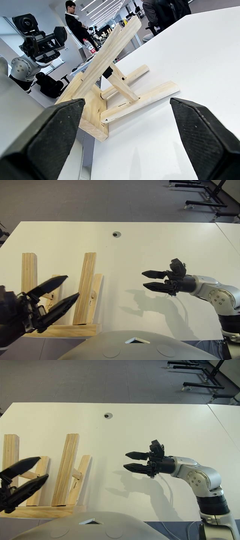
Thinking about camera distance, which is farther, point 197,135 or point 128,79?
point 128,79

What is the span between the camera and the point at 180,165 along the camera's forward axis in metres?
0.166

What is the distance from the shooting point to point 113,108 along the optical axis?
31.4 cm

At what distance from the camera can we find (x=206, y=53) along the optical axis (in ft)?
1.068

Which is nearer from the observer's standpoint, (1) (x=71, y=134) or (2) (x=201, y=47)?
(1) (x=71, y=134)

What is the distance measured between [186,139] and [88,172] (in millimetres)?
251

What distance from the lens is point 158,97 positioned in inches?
10.86

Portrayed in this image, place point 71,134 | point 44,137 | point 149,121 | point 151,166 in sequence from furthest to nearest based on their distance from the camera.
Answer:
point 149,121
point 151,166
point 71,134
point 44,137

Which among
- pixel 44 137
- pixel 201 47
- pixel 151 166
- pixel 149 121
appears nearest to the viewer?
pixel 44 137

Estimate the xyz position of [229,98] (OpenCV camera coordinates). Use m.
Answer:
(0.182, 0.006, 0.198)

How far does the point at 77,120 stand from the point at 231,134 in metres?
0.095

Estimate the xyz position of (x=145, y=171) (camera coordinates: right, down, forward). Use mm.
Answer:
(34, 126, 188)

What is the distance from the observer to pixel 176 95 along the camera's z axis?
27.1 centimetres

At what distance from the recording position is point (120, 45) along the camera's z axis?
208 mm

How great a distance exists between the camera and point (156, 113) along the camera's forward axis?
262 mm

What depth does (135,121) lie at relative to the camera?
280 mm

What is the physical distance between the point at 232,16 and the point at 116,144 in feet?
1.881

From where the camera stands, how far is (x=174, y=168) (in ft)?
0.552

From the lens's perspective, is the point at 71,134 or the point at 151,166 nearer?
the point at 71,134

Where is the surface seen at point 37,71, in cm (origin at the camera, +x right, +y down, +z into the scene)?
(-25.7, -7.1, 33.8)

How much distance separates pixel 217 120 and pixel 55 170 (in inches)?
3.58

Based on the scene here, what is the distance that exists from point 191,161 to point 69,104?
8.8cm

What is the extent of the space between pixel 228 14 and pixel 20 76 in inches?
28.76
